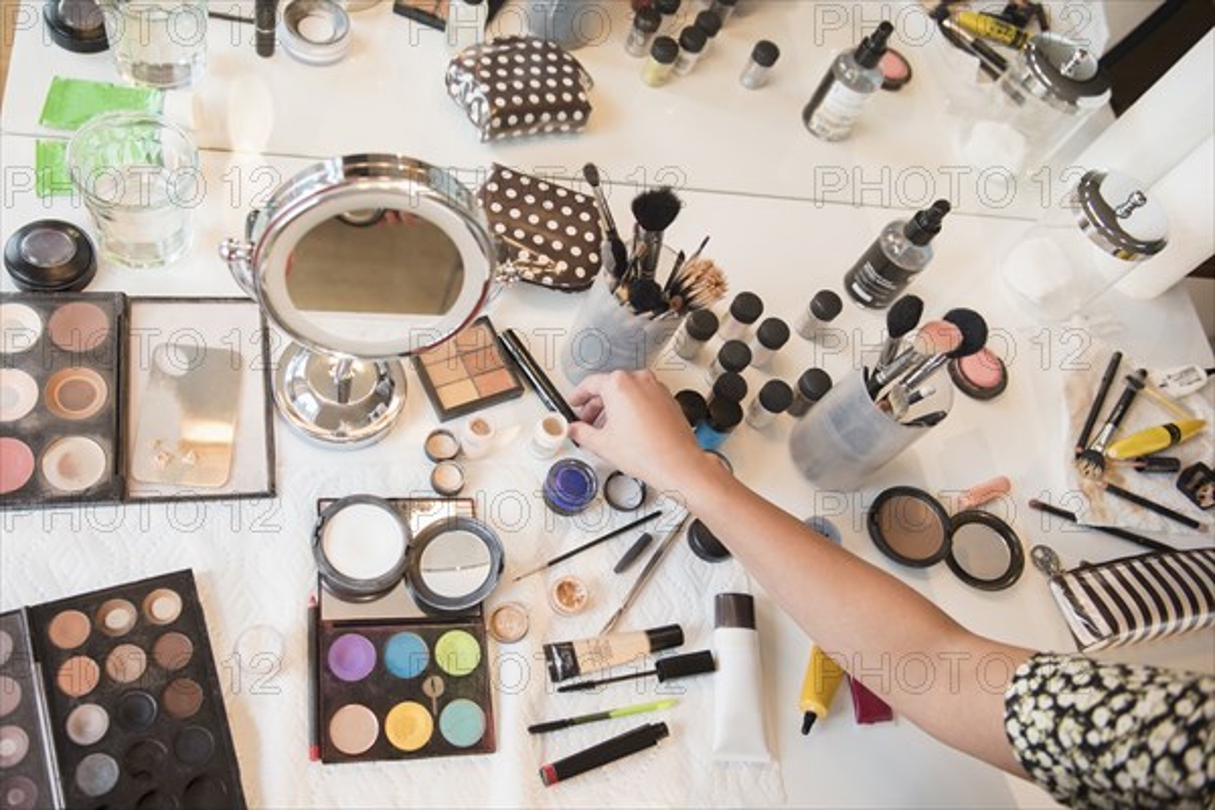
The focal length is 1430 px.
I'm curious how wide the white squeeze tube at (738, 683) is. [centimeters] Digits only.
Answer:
3.3
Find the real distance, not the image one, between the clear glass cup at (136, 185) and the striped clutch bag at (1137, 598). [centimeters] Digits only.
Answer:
79.0
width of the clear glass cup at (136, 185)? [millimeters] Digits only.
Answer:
85
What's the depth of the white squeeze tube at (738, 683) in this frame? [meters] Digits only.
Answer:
0.983
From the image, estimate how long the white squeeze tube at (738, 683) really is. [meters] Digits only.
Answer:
0.114
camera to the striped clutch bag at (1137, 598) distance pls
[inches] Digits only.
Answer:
41.3
